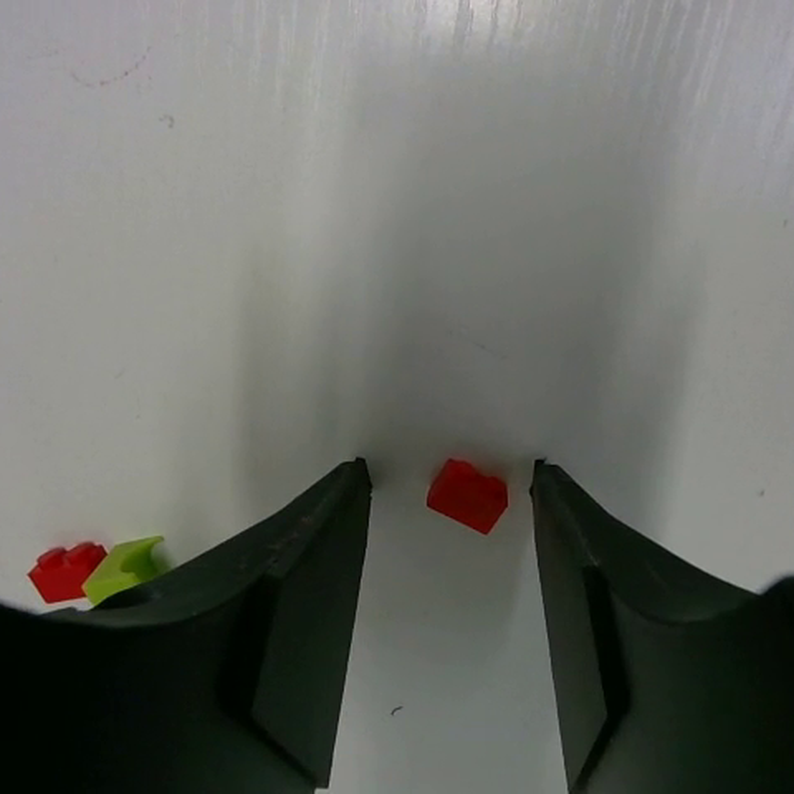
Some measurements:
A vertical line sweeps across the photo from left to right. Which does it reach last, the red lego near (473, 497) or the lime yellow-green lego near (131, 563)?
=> The red lego.
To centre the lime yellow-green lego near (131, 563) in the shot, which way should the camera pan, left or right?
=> Left.
